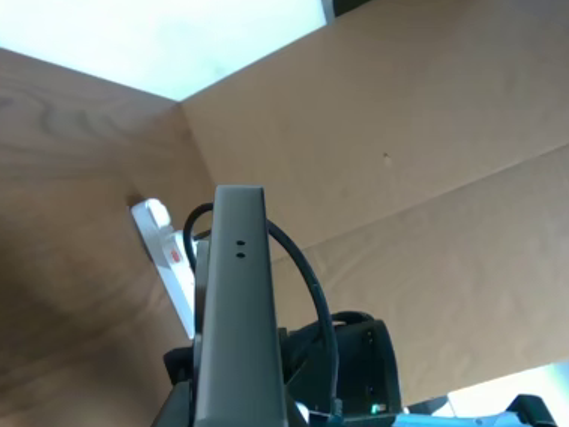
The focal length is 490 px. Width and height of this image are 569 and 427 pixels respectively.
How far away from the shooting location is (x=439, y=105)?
1009 mm

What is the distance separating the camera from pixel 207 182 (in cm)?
107.9

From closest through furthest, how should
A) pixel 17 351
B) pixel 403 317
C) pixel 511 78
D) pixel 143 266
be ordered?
pixel 17 351 < pixel 143 266 < pixel 511 78 < pixel 403 317

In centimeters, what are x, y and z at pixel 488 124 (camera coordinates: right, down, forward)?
(39.7, -17.4, 99.6)

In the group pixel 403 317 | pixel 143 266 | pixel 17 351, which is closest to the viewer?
pixel 17 351

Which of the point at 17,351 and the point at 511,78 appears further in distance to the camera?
the point at 511,78

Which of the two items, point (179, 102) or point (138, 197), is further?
point (179, 102)

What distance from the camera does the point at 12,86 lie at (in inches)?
20.72

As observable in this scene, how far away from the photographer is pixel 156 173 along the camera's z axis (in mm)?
826

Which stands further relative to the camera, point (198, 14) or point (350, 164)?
point (350, 164)

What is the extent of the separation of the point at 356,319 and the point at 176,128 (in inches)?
31.77

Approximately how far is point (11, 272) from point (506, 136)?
0.912 metres

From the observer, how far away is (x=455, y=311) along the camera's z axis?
3.417 feet

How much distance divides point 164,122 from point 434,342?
724 mm

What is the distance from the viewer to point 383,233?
1.053 meters

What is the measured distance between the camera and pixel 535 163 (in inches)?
38.93

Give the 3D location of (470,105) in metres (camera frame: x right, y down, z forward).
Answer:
(0.363, -0.210, 0.999)

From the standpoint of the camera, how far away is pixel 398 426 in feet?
1.162

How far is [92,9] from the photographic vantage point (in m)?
0.552

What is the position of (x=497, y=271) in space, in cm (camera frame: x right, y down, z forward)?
(43.0, 11.9, 102.0)

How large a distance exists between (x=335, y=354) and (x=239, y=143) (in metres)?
0.866

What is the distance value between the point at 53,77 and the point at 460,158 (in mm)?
763

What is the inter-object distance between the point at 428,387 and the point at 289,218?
1.544ft
